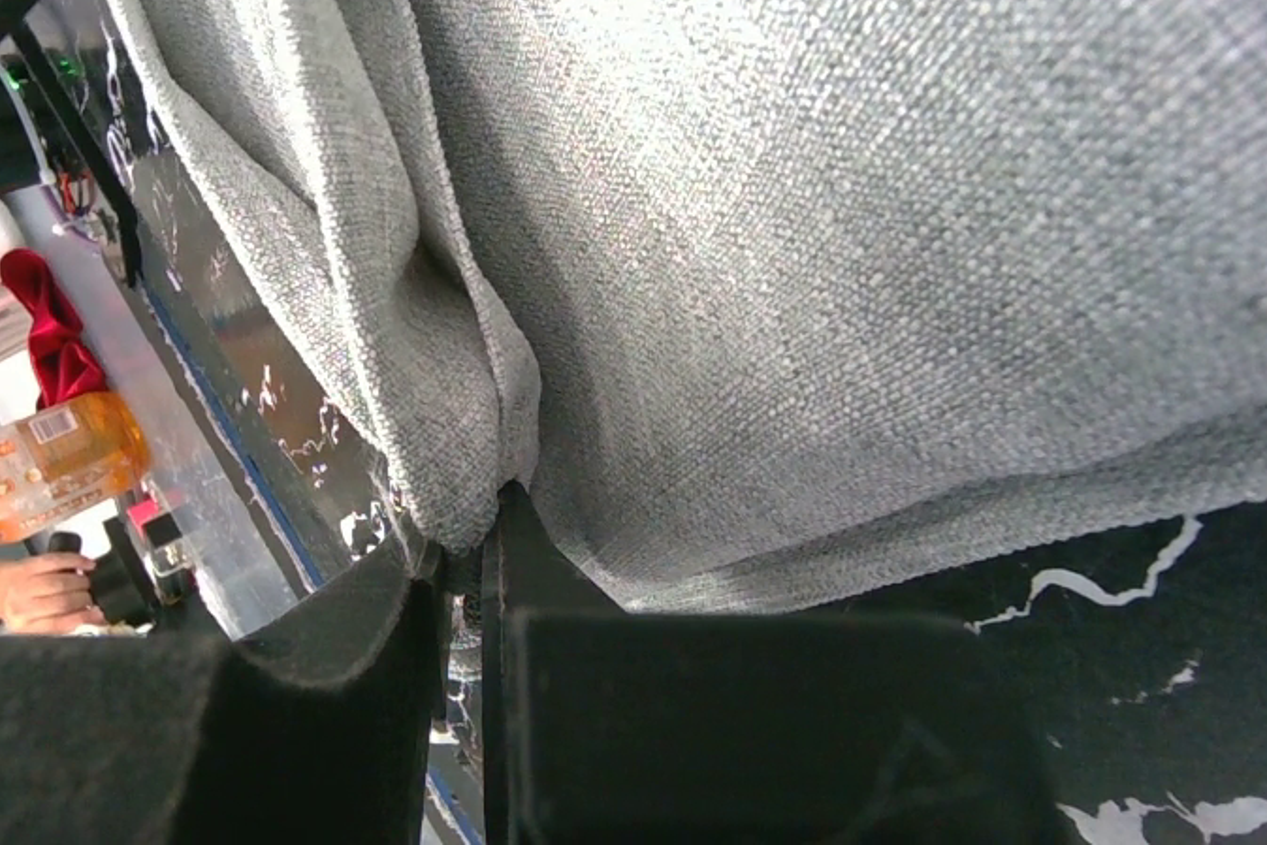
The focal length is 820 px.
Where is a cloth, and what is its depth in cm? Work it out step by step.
Pixel: (70, 375)
Edges: (30, 250), (73, 395)
Apparent span = √((73 - 30)² + (395 - 250)²) = 151 px
Actual span ≈ 14.0 cm
Distance = focal length · actual span / apparent span = 820 · 14.0 / 151 = 76.0 cm
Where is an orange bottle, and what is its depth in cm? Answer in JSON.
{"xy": [44, 467], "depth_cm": 67.8}
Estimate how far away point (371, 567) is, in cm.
10.0
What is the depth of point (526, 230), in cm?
13.5
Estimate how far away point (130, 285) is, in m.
0.444
